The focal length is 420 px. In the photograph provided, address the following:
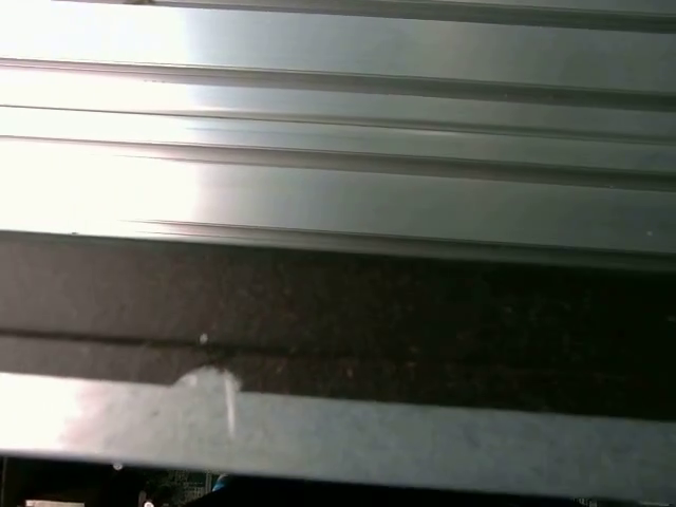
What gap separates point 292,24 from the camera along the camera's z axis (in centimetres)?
20.5

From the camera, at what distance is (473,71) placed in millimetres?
203

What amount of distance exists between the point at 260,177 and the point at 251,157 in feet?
0.035

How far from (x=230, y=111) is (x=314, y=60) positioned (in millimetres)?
48

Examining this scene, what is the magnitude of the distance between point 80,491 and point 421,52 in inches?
9.49

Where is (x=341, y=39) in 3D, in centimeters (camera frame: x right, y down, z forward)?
(0.2, -10.9, 20.5)

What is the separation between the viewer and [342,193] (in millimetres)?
207

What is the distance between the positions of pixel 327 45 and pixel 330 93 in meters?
0.023

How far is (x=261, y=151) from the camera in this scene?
207mm

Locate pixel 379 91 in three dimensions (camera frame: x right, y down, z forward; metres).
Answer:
(0.020, -0.083, 0.205)

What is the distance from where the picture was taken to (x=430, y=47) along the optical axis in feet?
0.668

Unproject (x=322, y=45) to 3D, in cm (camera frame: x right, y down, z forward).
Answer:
(-0.8, -10.5, 20.5)

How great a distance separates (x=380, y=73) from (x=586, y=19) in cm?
10.4

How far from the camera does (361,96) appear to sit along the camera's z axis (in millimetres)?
206

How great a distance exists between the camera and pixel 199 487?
0.180 m

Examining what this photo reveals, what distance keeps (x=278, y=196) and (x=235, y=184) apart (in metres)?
0.022

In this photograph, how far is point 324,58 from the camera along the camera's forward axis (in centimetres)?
20.5

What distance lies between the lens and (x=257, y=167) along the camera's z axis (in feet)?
0.681
